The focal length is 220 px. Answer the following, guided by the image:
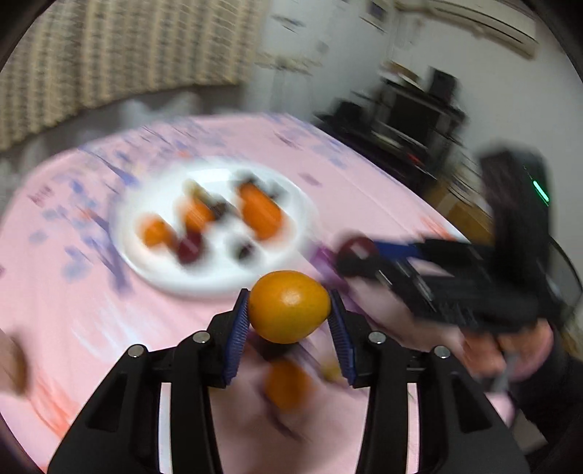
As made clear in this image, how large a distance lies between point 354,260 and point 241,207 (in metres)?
0.167

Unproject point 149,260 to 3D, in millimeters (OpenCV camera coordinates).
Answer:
(-152, 22, 210)

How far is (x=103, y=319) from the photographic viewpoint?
15.7cm

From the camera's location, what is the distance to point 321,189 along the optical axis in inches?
15.35

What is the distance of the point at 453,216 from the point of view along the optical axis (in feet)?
3.360

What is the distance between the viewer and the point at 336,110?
1122mm

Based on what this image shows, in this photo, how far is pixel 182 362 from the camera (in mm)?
61

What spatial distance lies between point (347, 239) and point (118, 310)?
0.748 ft

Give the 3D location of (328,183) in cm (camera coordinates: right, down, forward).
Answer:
(7.4, -10.6, 40.9)

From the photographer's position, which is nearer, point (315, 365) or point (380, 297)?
point (315, 365)

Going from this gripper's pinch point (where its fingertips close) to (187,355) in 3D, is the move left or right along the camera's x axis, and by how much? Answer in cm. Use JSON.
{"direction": "left", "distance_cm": 3.5}

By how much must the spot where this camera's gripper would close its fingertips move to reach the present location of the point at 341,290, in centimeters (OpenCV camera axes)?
(6.0, 2.2, 11.3)

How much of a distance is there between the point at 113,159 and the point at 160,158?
4.89 inches

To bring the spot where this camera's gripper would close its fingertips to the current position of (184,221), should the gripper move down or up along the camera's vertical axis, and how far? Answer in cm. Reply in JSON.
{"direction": "up", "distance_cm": 5.5}

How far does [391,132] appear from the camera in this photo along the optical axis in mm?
1312

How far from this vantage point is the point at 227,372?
6.7cm

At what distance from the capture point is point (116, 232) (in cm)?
19.7

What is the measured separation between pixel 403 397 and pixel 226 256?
222 millimetres

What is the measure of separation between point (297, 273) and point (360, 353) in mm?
60

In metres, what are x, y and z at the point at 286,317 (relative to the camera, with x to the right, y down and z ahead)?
(-0.001, 0.039, 0.110)

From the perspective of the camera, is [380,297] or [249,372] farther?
[380,297]

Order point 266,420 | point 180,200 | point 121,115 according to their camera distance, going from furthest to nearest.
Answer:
point 121,115 > point 180,200 > point 266,420

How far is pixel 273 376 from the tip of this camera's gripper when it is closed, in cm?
7.5

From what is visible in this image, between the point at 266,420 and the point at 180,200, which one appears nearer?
the point at 266,420

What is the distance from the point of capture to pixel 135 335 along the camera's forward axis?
16.0cm

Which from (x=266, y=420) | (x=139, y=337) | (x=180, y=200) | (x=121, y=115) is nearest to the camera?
(x=266, y=420)

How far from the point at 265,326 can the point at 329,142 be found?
1.823ft
